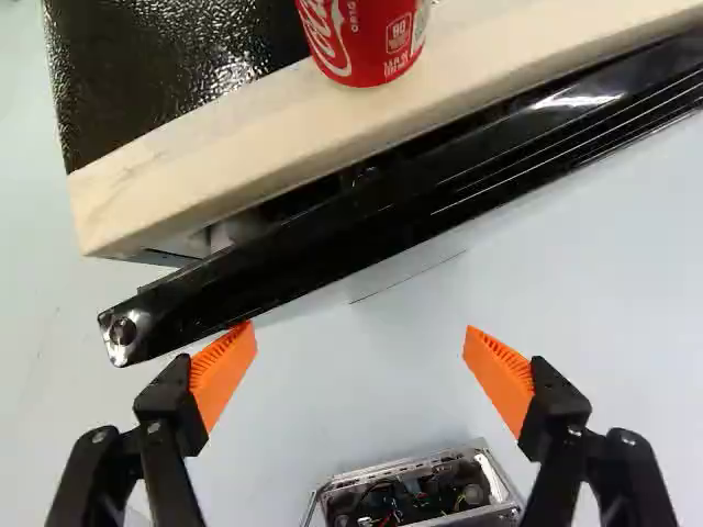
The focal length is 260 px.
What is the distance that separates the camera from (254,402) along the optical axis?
2.915ft

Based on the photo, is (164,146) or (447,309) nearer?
(164,146)

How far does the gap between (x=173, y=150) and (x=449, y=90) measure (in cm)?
15.5

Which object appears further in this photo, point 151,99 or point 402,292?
point 402,292

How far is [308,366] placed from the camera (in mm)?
889

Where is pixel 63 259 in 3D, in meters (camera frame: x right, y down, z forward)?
(-1.200, -0.062, 1.023)

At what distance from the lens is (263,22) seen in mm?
148

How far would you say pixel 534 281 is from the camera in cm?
87.9

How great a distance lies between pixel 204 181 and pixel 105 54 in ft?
0.384

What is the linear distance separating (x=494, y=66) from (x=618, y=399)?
3.764 ft

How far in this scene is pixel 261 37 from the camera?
14.8 cm

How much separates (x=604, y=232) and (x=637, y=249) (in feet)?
0.396

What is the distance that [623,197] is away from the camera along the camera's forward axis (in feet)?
2.873

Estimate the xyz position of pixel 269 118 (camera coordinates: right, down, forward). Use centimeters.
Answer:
(-5.0, -8.5, 14.1)

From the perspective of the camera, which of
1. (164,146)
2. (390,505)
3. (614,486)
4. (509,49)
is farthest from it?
(390,505)

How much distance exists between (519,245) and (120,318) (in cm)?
101.1

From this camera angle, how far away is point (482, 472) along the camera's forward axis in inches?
28.93

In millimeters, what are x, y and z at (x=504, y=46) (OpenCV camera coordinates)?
(72, -115, 129)

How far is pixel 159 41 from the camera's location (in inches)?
6.10

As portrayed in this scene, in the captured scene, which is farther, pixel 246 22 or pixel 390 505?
pixel 390 505

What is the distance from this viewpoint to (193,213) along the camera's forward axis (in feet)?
0.509

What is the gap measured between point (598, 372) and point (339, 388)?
84.0cm

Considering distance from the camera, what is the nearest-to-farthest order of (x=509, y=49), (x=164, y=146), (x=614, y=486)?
(x=614, y=486), (x=509, y=49), (x=164, y=146)
